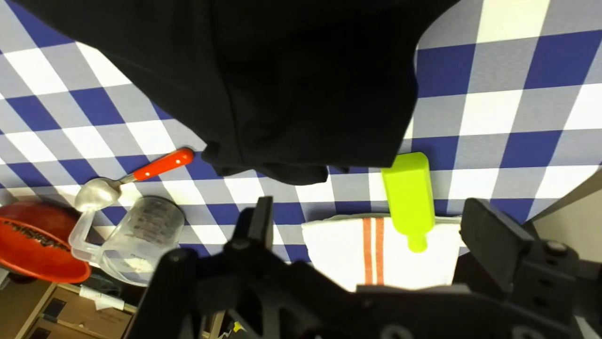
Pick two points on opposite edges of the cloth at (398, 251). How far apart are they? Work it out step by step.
Physical size ≈ 18.1 cm
Opposite edges: (309, 254), (459, 249)
Apparent size = √((459 - 309)² + (254 - 249)²) = 150 px
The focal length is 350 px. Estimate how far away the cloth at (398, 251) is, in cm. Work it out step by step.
Distance from the camera = focal length × physical size / apparent size = 350 × 18.1 / 150 = 42.2 cm
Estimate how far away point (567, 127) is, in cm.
29.0
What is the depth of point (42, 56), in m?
0.309
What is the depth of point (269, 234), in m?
0.132
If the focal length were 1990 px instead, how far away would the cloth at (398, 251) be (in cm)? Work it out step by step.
Distance from the camera = focal length × physical size / apparent size = 1990 × 18.1 / 150 = 240.1 cm
